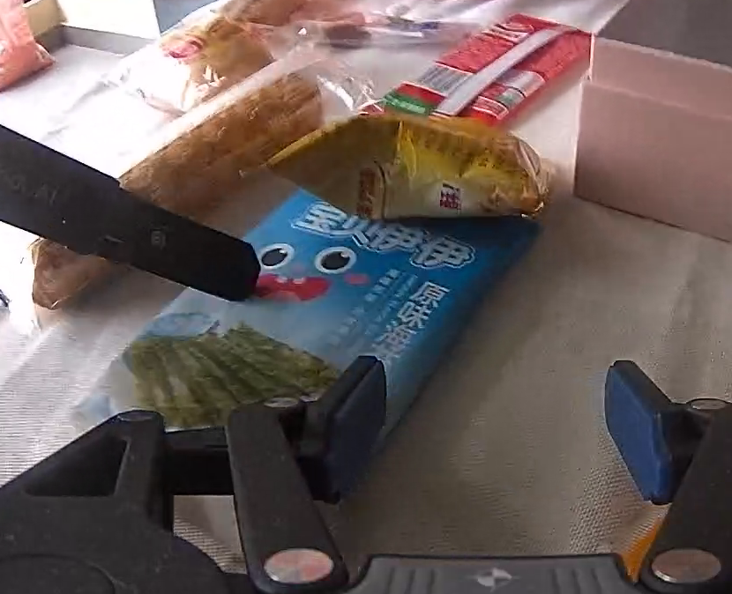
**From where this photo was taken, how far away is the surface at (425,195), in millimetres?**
204 millimetres

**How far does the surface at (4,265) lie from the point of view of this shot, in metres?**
0.255 metres

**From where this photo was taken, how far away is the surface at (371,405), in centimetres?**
11.9 centimetres

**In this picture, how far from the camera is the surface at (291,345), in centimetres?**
18.9 centimetres

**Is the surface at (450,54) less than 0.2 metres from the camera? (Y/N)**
N

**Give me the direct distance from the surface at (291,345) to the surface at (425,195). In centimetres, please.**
6.3 centimetres

